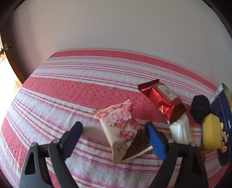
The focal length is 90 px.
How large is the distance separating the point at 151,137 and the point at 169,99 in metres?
0.05

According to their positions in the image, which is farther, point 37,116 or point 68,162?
point 37,116

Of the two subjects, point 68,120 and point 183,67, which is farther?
point 183,67

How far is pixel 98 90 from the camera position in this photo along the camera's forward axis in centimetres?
15.4

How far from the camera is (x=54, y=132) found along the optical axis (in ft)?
0.34

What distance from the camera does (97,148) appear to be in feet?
0.32

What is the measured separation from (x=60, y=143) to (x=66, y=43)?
1.269 ft

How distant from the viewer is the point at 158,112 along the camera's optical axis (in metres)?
0.13

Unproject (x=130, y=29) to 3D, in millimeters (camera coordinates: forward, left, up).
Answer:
(217, -52, 221)

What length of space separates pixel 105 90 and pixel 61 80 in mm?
108

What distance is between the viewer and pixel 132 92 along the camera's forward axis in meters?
0.15

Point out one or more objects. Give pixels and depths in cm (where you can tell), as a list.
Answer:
- red foil packet (162, 101): 10.1 cm
- white packet (180, 131): 8.4 cm
- pink floral snack packet (121, 130)
- yellow sponge (211, 133)
- blue round tin (224, 128)
- black fabric ball (201, 110)

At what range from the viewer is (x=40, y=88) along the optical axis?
161 millimetres

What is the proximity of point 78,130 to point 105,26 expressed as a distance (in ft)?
0.99

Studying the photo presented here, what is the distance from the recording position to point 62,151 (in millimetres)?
57

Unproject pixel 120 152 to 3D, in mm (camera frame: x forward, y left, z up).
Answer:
(81, -7, -57)

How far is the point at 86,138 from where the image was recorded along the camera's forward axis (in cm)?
10.4
